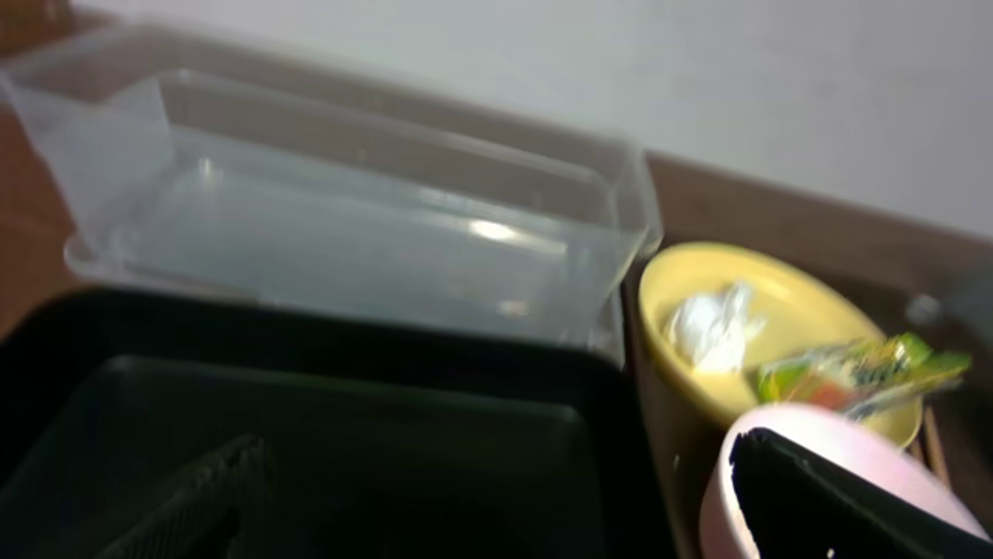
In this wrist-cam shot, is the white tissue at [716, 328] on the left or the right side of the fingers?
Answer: From what I can see, right.
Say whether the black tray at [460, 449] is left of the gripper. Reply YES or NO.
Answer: YES
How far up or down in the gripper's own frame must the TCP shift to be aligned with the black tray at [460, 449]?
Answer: Move the gripper 108 mm down.
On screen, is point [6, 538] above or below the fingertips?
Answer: Point [6, 538] appears below the fingertips in the picture.
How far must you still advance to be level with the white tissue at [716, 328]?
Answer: Around 198 mm forward.
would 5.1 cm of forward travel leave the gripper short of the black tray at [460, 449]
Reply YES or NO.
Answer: YES
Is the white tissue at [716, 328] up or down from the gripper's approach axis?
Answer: Shift down.
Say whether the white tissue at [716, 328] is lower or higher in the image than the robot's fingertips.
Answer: In the image, the white tissue at [716, 328] appears higher than the robot's fingertips.
